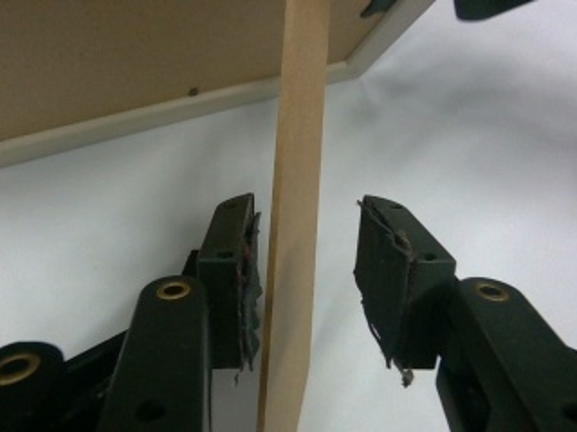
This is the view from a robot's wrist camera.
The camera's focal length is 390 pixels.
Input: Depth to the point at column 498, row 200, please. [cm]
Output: Estimated at 23.8cm.
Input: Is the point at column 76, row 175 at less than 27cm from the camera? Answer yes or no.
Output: yes
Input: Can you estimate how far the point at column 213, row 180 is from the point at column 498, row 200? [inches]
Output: Looks like 6.6in.
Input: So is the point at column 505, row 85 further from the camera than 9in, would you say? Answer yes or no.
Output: yes
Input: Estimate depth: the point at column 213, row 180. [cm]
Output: That's 21.4cm.
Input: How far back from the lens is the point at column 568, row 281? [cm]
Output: Maybe 21.5cm.
